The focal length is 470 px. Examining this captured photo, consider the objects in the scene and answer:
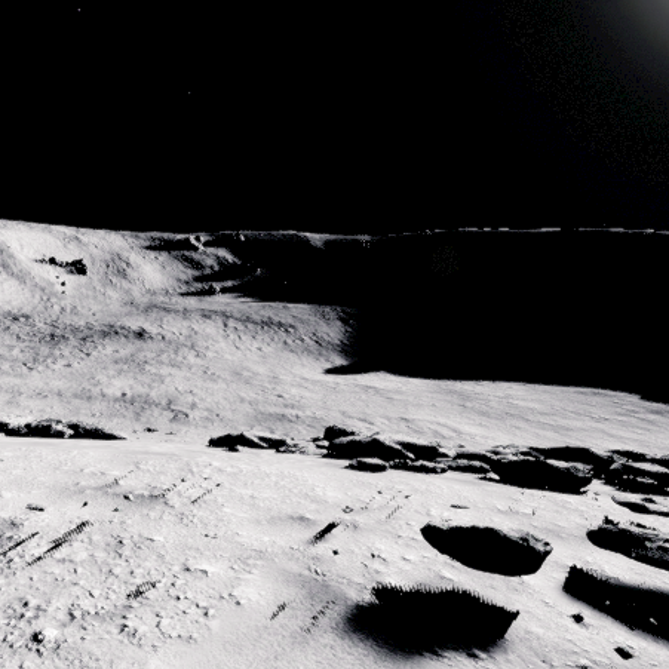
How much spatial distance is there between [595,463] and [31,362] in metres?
51.8

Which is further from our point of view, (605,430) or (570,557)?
(605,430)

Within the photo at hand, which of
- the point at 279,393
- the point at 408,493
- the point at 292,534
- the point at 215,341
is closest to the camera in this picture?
the point at 292,534

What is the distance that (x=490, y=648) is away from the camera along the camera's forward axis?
2191 mm

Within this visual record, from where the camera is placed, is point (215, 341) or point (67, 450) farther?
point (215, 341)

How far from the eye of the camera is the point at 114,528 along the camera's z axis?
10.8ft

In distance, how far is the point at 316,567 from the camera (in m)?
2.93

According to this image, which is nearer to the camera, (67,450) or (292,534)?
(292,534)

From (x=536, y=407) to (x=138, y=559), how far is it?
146 feet

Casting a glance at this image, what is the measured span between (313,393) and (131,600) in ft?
134

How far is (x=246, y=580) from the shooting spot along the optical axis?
8.83ft

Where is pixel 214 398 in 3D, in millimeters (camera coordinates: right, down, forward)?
(-9618, 5387, 38572)

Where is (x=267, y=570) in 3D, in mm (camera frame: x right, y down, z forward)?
(-402, 1455, 2842)

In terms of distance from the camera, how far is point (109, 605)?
7.63ft

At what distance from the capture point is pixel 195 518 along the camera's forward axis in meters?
3.63

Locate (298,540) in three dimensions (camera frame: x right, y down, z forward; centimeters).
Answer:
(-25, 150, 335)

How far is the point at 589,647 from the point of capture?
2297 mm

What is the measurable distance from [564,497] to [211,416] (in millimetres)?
30084

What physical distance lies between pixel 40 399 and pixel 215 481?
36.0m

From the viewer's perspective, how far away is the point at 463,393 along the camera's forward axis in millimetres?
48208

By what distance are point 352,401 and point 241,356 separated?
944 inches

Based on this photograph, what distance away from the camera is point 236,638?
6.99ft

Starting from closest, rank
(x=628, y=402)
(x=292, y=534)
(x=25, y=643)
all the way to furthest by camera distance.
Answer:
1. (x=25, y=643)
2. (x=292, y=534)
3. (x=628, y=402)
